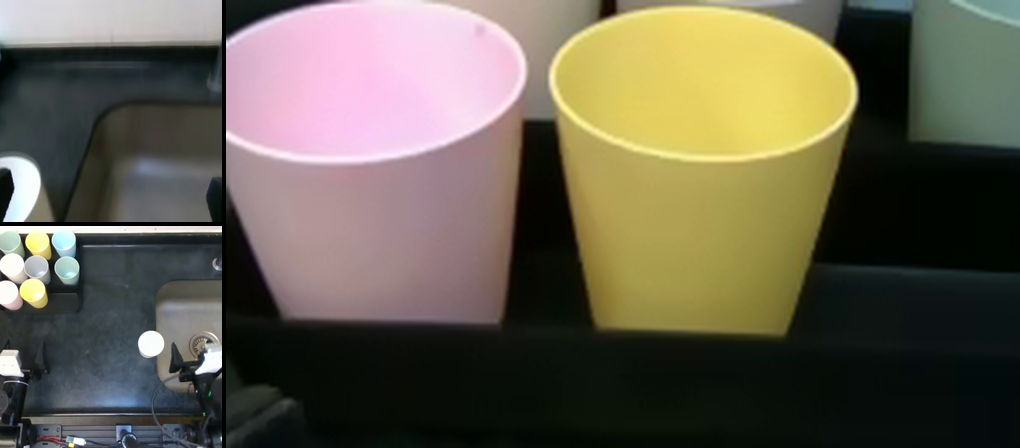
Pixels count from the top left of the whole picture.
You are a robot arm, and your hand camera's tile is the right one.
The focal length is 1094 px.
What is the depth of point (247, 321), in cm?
25.1
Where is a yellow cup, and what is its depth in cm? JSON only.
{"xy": [698, 166], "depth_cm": 23.8}
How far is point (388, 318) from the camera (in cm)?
26.0
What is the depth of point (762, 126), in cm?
30.3
